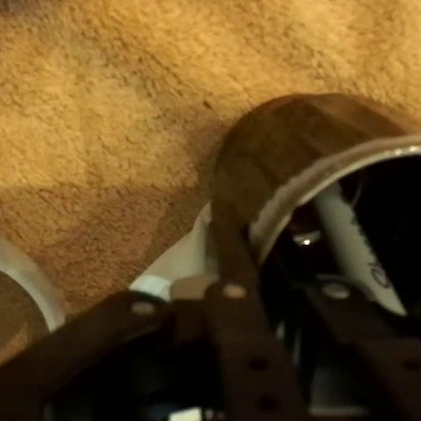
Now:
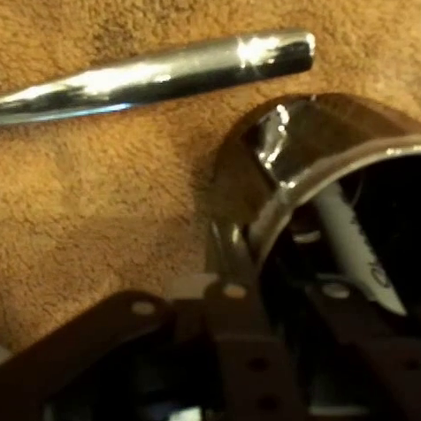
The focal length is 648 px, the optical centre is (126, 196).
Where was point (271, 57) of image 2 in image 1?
out of view
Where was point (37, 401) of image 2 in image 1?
on the gripper
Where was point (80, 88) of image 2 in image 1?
out of view
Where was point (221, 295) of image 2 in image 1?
on the gripper
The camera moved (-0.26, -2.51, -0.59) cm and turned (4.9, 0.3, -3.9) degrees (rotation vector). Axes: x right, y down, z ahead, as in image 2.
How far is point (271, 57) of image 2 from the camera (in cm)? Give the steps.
Same point in image 1: out of view, so can't triangulate
Depth ~ 21.5 cm
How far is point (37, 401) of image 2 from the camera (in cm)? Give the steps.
Same point in image 1: it moves with the camera, so can't triangulate
Depth ~ 9.5 cm
